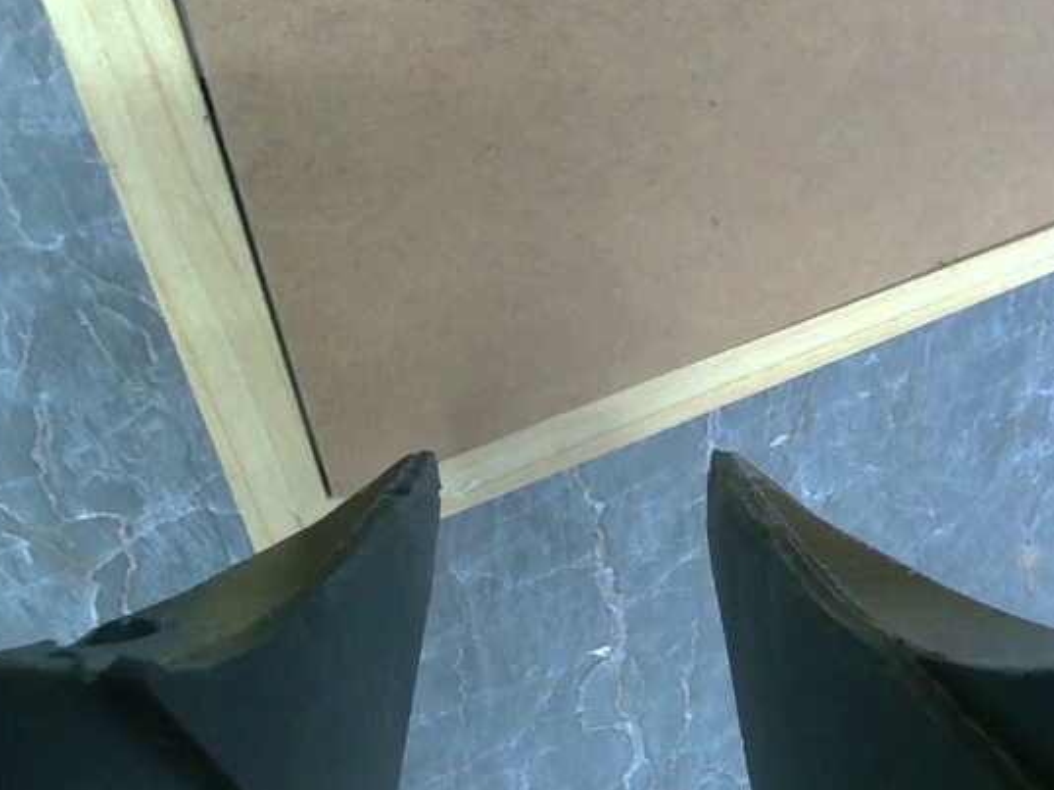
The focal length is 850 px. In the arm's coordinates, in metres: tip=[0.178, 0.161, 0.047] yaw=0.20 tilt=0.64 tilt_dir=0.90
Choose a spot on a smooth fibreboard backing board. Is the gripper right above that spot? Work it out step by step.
Smooth fibreboard backing board: pixel (614, 122)
Where the gripper would land: (490, 384)
Error right in the image ≈ 0.028 m
Error up in the image ≈ 0.051 m
Image right, in the arm's axes = (cos(yaw), sin(yaw)) = (cos(0.20), sin(0.20)) = (0.980, 0.199)
Image up, in the arm's axes = (-sin(yaw), cos(yaw)) = (-0.199, 0.980)
Move = error right × image right + error up × image up = 0.028 × (0.980, 0.199) + 0.051 × (-0.199, 0.980) = (0.017, 0.056) m
Goal = tip + move = (0.178, 0.161) + (0.017, 0.056) = (0.195, 0.217) m
Distance to move = √(0.017² + 0.056²) = 0.059 m
Lined up (within 0.02 m)? 0.059 ≥ 0.02, so no
